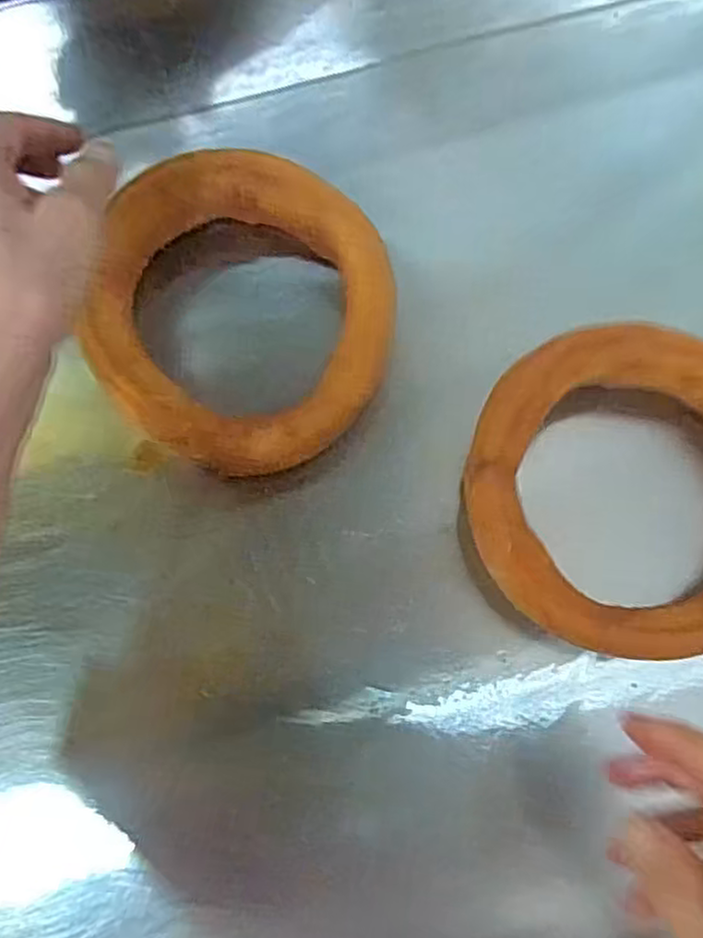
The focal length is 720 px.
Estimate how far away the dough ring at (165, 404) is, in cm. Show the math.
Opposite edges: (237, 149), (237, 477)
True span ≈ 18.8 cm
Span in pixels = 477 - 149 = 328 px
Depth = focal length * true span / span in pixels = 720 * 18.8 / 328 = 41.3 cm
